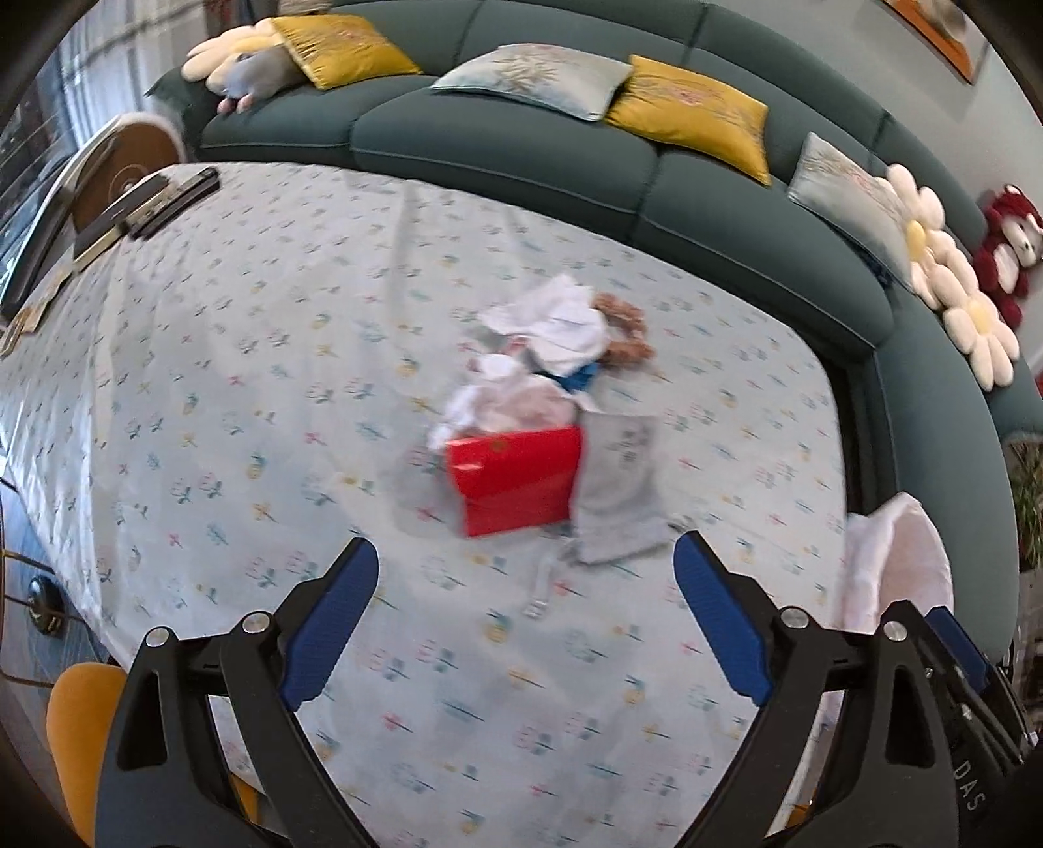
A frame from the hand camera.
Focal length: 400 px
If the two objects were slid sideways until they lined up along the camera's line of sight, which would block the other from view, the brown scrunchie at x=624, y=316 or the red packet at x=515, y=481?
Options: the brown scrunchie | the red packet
the red packet
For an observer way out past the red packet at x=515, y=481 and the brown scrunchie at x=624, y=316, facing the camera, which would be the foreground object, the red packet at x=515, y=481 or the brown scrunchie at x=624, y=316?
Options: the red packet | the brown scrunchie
the brown scrunchie
